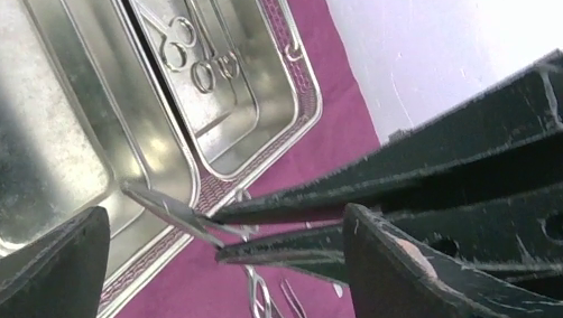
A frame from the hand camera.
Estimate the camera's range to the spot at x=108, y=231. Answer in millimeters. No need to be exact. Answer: Approx. 140mm.
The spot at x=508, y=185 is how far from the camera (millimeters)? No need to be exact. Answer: Approx. 150mm.
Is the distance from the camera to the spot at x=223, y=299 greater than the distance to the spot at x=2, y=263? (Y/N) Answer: Y.
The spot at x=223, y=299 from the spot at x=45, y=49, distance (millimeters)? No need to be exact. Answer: Approx. 241mm.
